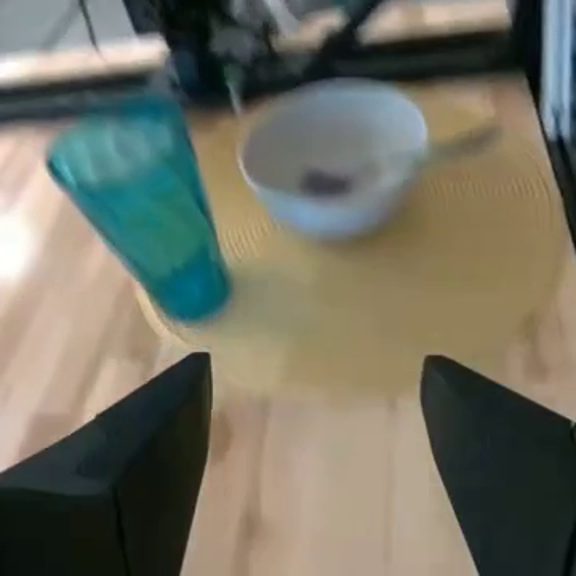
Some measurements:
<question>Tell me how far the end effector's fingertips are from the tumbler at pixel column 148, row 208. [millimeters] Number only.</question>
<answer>235</answer>
